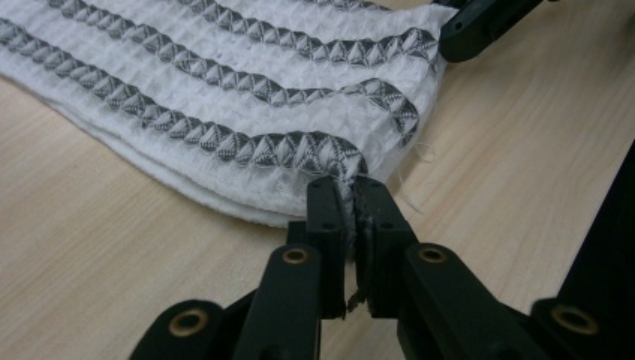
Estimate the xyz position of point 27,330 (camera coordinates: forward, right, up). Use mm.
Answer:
(115, -103, -53)

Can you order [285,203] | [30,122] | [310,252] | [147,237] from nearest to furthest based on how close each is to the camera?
1. [310,252]
2. [285,203]
3. [147,237]
4. [30,122]

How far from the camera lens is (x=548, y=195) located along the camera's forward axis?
13.1cm

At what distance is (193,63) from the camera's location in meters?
0.17

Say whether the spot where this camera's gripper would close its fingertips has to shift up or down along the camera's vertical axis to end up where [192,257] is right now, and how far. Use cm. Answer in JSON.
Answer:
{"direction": "down", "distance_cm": 2.2}

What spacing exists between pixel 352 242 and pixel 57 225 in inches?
4.95

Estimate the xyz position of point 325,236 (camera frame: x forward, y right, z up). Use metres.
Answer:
(0.076, 0.002, -0.013)

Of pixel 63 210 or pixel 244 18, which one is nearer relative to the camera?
pixel 63 210

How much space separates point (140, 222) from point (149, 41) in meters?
0.11

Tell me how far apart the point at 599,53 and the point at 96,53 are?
0.27 meters

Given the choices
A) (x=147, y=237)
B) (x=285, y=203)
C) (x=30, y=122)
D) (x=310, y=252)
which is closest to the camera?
(x=310, y=252)

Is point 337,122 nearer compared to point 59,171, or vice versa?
point 337,122

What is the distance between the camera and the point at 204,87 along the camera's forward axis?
16.5 centimetres

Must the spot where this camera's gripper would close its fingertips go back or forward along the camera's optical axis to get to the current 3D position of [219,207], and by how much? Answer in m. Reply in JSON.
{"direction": "forward", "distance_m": 0.019}

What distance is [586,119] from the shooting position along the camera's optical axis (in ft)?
0.48

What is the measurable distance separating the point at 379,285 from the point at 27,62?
22.4cm

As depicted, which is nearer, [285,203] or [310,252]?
[310,252]

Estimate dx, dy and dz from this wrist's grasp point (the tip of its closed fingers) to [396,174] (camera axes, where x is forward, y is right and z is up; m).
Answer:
(0.019, 0.022, 0.010)

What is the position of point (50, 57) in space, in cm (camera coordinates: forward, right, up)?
(18.1, -15.0, 6.9)

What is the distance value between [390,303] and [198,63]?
157mm

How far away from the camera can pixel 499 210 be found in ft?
0.42

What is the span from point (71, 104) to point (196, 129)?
72mm

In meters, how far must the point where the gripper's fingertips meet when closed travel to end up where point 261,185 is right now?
0.03

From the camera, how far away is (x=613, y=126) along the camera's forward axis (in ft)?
0.47

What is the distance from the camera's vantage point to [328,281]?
0.08 m

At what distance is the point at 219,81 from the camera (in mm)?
167

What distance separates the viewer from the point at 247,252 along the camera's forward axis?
0.12 m
